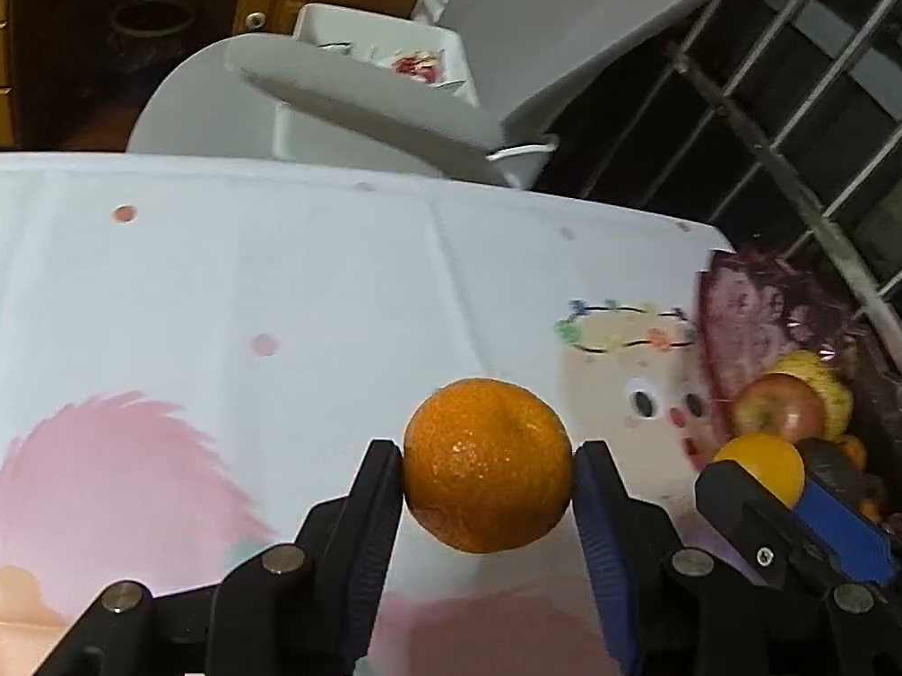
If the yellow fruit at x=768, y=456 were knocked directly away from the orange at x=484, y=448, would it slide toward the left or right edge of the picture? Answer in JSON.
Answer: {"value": "right"}
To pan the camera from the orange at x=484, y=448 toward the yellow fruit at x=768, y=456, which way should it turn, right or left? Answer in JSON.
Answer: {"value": "right"}
